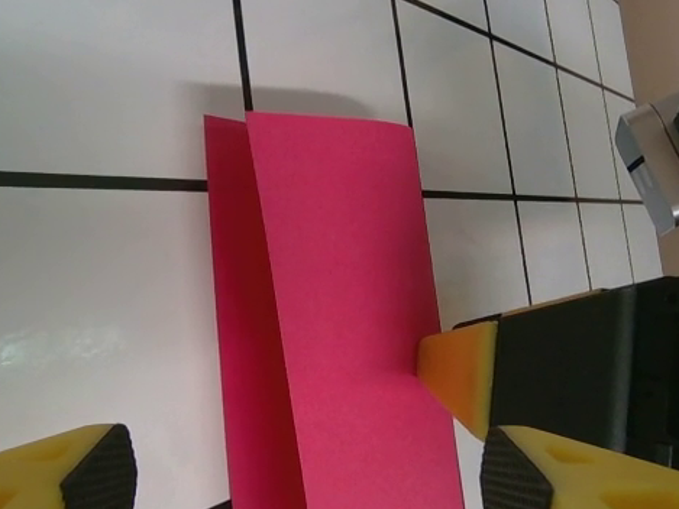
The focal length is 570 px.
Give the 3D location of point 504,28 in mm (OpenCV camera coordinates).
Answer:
(105, -145, 369)

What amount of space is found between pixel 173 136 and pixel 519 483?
0.457 feet

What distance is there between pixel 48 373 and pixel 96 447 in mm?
72

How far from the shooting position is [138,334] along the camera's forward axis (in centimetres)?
15.9

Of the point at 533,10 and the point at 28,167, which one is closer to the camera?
the point at 28,167

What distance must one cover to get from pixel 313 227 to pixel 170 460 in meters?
0.09

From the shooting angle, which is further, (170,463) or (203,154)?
(203,154)

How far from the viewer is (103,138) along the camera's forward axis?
158 mm

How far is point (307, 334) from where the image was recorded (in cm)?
19.6

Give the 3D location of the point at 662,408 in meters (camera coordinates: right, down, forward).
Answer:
(0.083, 0.040, 0.154)

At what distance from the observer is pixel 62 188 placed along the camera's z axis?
148 millimetres

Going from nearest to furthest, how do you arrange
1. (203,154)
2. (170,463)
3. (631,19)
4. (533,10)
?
(170,463)
(203,154)
(533,10)
(631,19)

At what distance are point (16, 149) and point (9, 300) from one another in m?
0.04

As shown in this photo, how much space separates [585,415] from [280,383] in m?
0.09

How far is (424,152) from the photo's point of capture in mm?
281

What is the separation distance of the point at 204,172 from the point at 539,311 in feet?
0.36

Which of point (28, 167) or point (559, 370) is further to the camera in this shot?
point (559, 370)

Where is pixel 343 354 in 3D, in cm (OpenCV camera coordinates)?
(0.1, 3.6, 20.7)

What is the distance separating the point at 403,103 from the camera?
27.2 cm

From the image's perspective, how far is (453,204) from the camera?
29.5 cm

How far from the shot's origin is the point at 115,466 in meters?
0.09

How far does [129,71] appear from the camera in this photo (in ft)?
0.55

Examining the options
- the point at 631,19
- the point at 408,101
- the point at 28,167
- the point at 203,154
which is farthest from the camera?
the point at 631,19
